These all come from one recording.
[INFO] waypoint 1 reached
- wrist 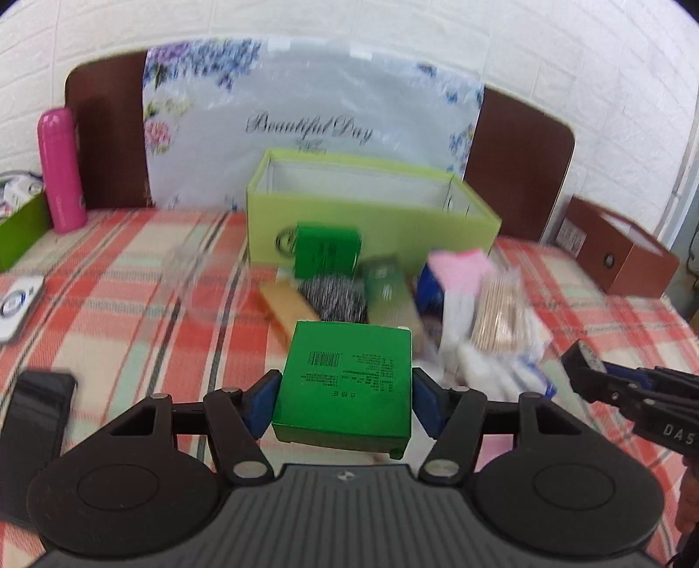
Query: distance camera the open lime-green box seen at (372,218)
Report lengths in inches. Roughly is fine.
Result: 13 inches.
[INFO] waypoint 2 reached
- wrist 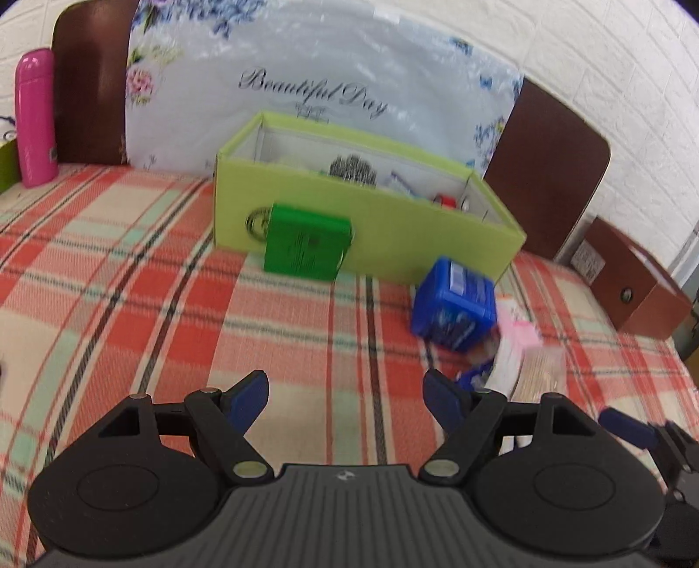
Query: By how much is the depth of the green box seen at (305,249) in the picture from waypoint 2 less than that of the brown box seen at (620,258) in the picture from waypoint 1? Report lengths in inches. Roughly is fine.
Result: 6 inches.
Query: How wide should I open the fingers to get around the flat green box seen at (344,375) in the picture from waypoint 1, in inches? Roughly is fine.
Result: 2 inches.
